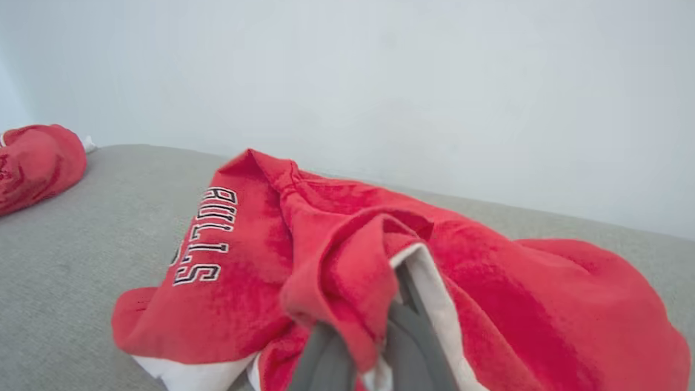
Q1. Would you say the spot at [508, 82] sits under 30 inches away from the camera? Reply YES or NO.
A1. YES

Q2. Would you say the spot at [598, 30] sits under 25 inches away from the camera? Reply YES or NO.
A2. YES

Q3. Would you say the spot at [119, 285] sits under 20 inches away from the camera? Reply YES or NO.
A3. YES

Q4. Would you say the spot at [222, 383] sits under 3 inches away from the camera? Reply YES or NO.
A4. NO

Q5. Would you say the spot at [58, 103] sits under 78 inches away from the camera? Reply YES or NO.
A5. YES

